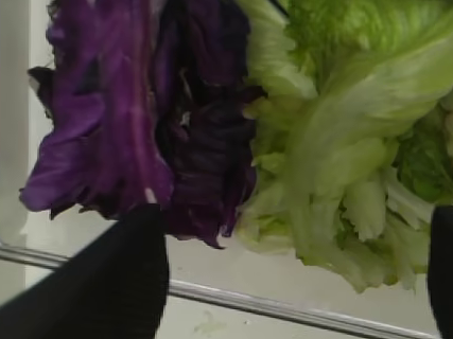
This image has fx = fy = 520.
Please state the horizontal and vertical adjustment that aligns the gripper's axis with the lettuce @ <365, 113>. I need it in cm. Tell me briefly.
The move is 2.3 centimetres right and 0.8 centimetres up.

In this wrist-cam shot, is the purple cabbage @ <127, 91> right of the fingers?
nope

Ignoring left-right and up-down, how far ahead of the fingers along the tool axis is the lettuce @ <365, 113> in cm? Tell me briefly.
I'd say 5.9 centimetres.

